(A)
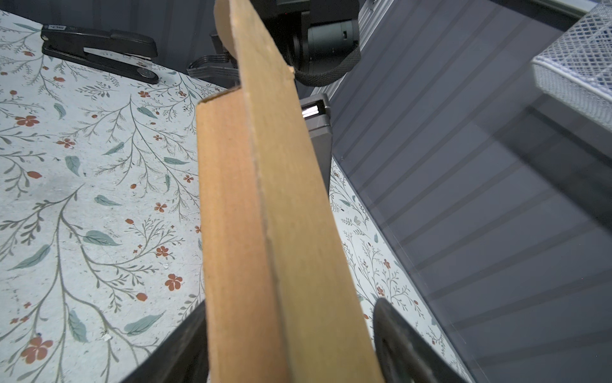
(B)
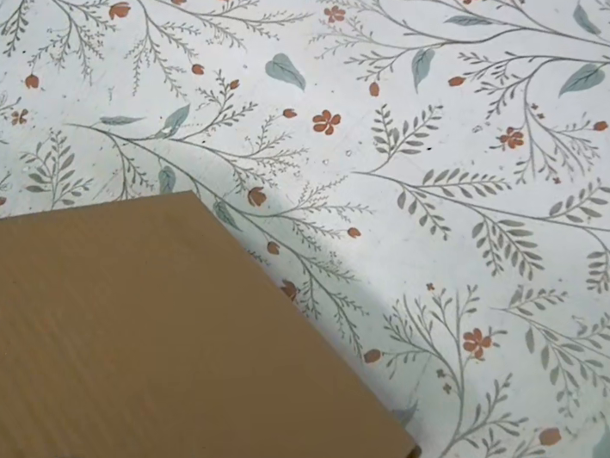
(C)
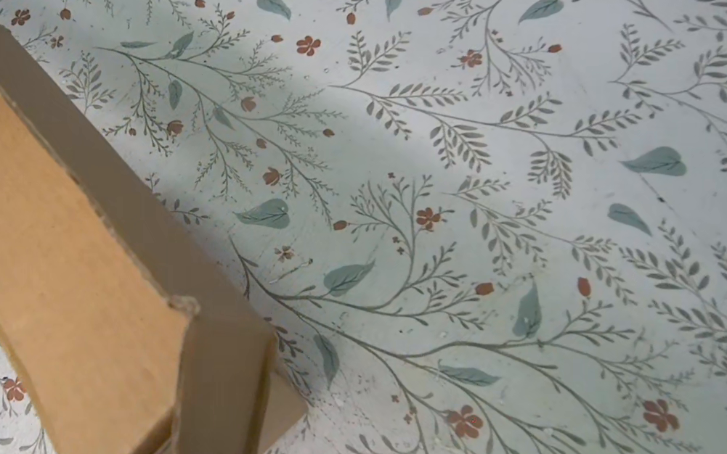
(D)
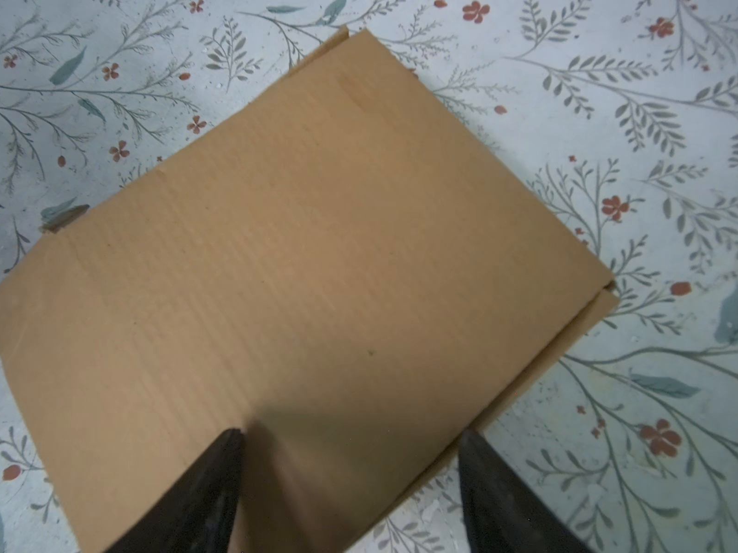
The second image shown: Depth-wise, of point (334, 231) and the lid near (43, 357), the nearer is the lid near (43, 357).
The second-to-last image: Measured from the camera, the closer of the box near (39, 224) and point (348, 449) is the box near (39, 224).
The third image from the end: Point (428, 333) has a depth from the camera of 295 millimetres.
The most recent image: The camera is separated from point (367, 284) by 111 millimetres.
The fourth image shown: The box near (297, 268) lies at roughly 112 millimetres from the camera.
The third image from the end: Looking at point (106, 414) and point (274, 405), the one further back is point (274, 405).
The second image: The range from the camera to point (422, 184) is 325 millimetres.
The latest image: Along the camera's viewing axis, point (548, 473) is 153 millimetres out.
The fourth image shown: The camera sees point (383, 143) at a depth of 126 millimetres.
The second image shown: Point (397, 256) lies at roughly 311 millimetres from the camera.
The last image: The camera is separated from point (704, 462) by 152 millimetres.
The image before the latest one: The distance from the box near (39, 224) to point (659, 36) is 390 millimetres.
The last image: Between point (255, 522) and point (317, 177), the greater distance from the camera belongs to point (317, 177).
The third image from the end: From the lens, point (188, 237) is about 253 millimetres away.
